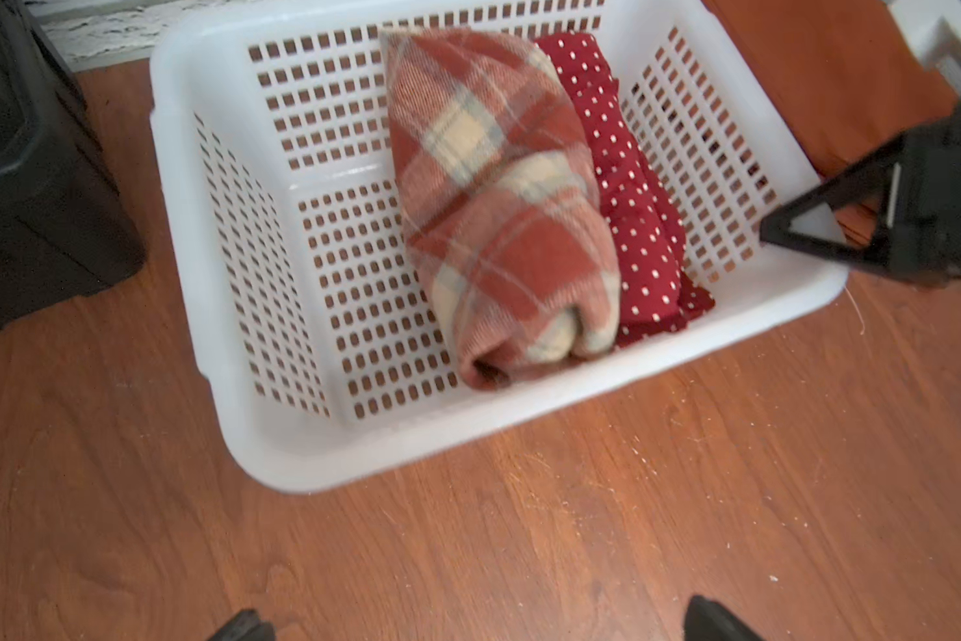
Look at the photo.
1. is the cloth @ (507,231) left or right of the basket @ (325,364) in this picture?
right
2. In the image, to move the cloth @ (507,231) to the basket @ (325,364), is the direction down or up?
down
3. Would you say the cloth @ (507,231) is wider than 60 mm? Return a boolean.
true
